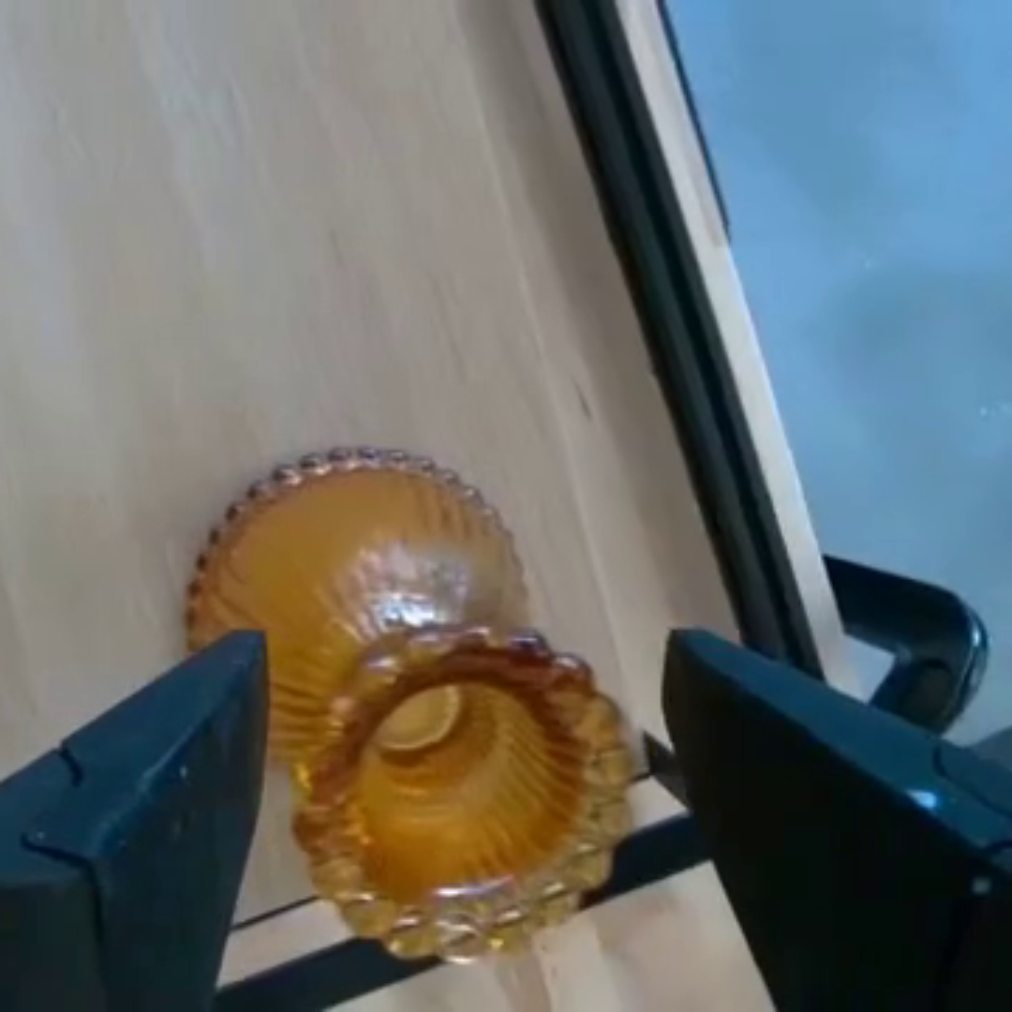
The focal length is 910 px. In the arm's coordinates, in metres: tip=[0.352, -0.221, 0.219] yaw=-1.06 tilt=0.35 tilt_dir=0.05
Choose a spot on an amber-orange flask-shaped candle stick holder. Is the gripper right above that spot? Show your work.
Amber-orange flask-shaped candle stick holder: at (358, 538)
Where the gripper would land: (417, 606)
Error right in the picture ≈ -0.009 m
Error up in the picture ≈ 0.011 m
Picture right, in the arm's axes = (cos(yaw), sin(yaw)) = (cos(-1.06), sin(-1.06)) = (0.489, -0.872)
Picture up, in the arm's axes = (-sin(yaw), cos(yaw)) = (0.872, 0.489)
Move = error right × picture right + error up × picture up = -0.009 × (0.489, -0.872) + 0.011 × (0.872, 0.489) = (0.005, 0.013) m
Goal = tip + move = (0.352, -0.221) + (0.005, 0.013) = (0.357, -0.208) m
Distance to move = √(0.005² + 0.013²) = 0.014 m
Lined up (within 0.02 m)? 0.014 < 0.02, so yes
